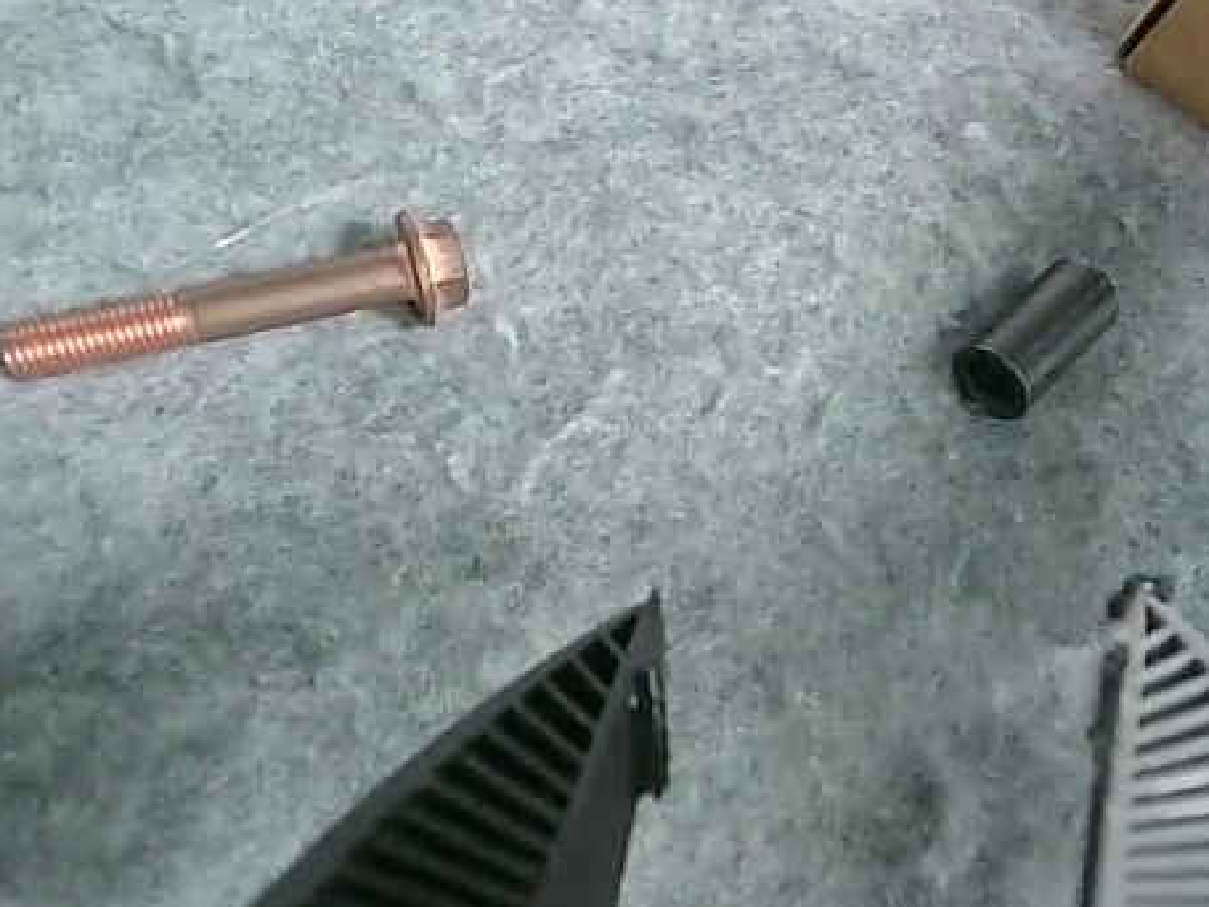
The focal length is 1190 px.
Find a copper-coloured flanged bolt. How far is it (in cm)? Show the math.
Pixel: (414, 271)
Edges: (3, 326), (465, 261)
Apparent size = √((465 - 3)² + (326 - 261)²) = 467 px
Physical size ≈ 7.5 cm
Distance from the camera = focal length · physical size / apparent size = 1190 · 7.5 / 467 = 19.1 cm
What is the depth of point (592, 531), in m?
0.211
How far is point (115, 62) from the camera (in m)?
0.222
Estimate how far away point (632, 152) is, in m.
0.244
